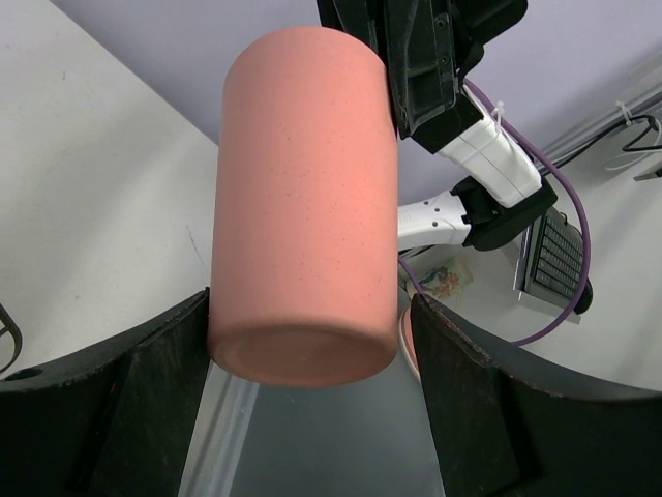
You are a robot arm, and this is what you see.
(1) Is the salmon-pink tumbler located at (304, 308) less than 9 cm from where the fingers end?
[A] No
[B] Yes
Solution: B
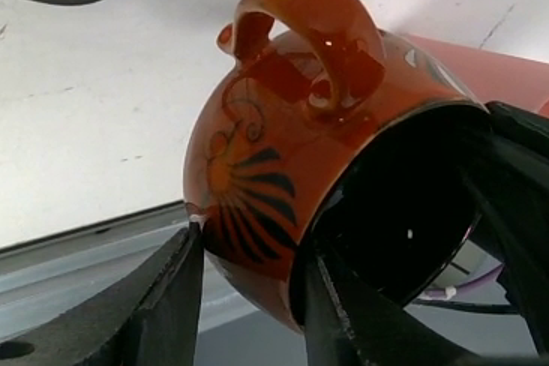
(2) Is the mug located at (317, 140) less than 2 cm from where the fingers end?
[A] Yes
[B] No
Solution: B
